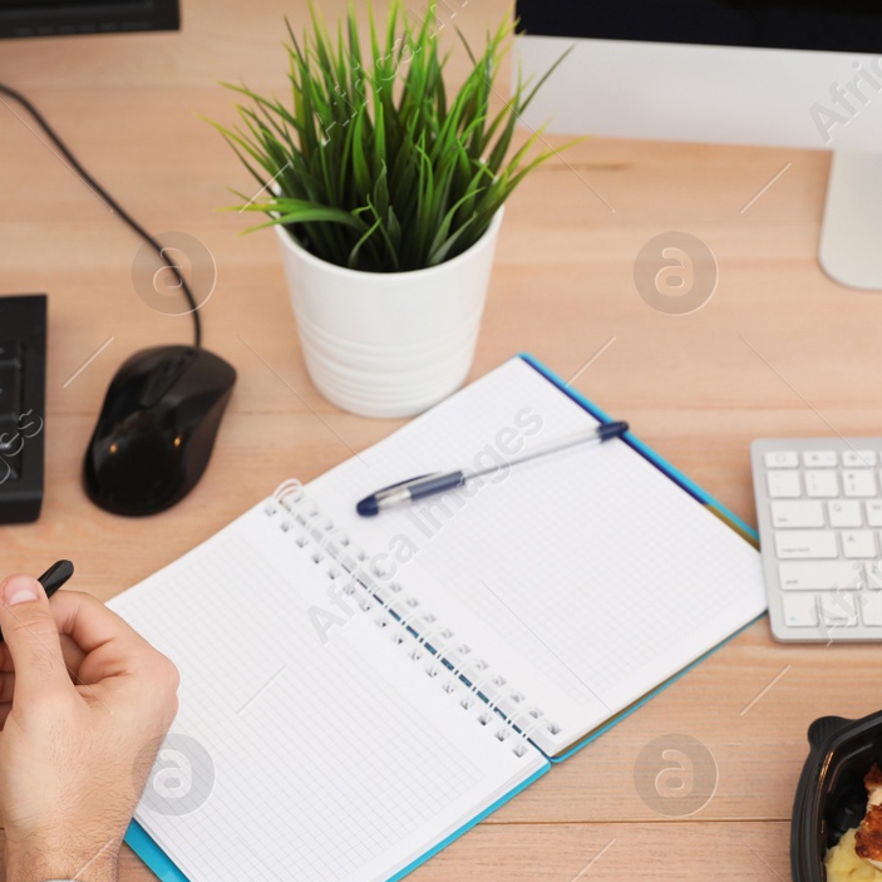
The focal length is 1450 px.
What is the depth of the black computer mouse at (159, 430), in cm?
92.9
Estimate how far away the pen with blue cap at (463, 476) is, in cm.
92.7
